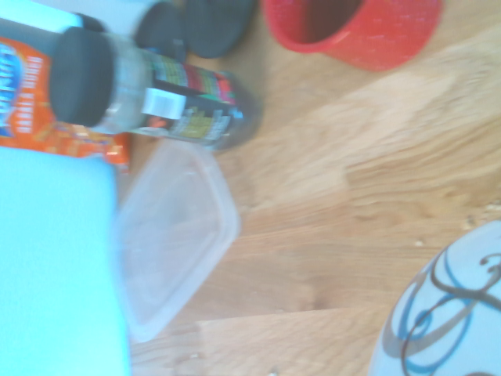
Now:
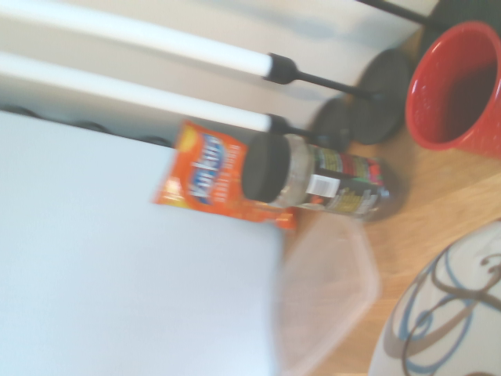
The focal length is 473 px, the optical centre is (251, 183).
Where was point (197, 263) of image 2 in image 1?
[4, 214]
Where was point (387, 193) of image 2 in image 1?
[240, 115]
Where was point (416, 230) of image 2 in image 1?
[273, 156]
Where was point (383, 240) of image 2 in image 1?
[236, 170]
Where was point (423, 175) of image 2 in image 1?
[280, 92]
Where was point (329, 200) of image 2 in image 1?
[174, 123]
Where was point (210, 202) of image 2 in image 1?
[11, 133]
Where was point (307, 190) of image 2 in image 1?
[143, 110]
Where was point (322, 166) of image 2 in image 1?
[161, 77]
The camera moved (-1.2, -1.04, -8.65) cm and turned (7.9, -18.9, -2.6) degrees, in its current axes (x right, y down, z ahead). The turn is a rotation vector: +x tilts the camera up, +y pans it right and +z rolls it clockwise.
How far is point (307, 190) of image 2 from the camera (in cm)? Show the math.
Match in image 1: (143, 110)
Lens distortion: small
Corrected for the turn = (143, 110) rotated by (-7.9, 18.9, 2.6) degrees = (303, 176)
Shift in y = 176 − 190 = -14 px
Pixels from centre = 176 − 183 = -7 px
Depth = (focal length × move down − pixels from centre × move ahead) ÷ shift = (473 × (-1.04) − (-7) × (-8.65)) ÷ (-14) = (-491.92 − 60.55) ÷ (-14) = -552.47 ÷ (-14) = 39.5 cm
